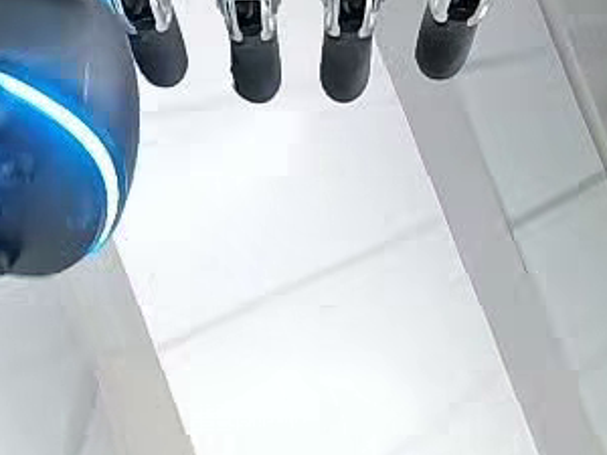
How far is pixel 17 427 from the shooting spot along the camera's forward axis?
3.687ft

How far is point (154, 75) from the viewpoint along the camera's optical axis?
0.594ft

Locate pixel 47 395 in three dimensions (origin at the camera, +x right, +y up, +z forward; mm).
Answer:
(-457, -300, 1156)

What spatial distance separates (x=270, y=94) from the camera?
17.6cm

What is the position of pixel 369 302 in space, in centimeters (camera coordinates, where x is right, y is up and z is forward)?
(16.2, -18.7, 158.8)

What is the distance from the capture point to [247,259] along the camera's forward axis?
1387mm

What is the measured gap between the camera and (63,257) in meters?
0.291

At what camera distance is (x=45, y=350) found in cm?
115.9

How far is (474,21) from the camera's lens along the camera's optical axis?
0.502 feet

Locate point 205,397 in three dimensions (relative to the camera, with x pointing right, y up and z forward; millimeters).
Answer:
(-196, -340, 1295)

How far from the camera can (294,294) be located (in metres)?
1.452

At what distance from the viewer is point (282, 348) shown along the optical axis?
55.79 inches
